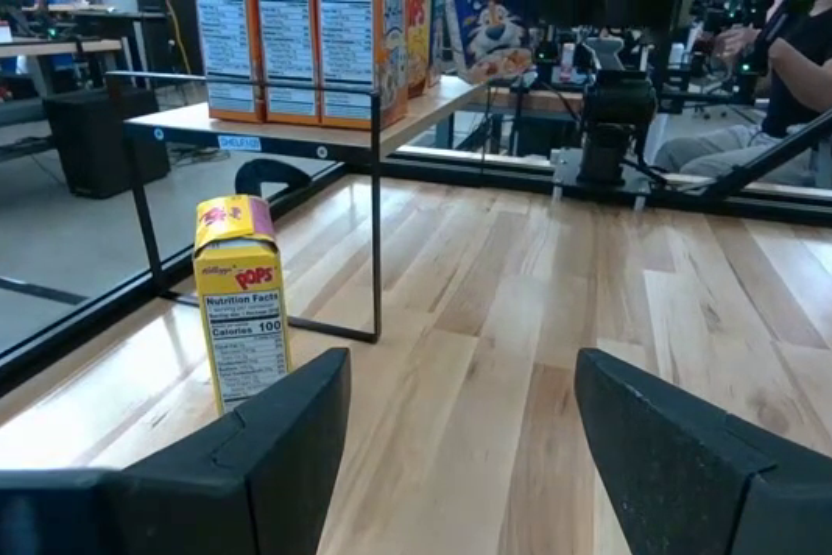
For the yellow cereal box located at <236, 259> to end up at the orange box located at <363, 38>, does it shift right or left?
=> right
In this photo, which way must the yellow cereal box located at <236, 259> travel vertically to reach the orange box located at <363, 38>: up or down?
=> up
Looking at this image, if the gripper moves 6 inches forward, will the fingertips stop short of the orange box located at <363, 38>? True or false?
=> true
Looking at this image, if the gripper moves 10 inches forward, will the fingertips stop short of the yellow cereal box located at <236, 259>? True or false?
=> false
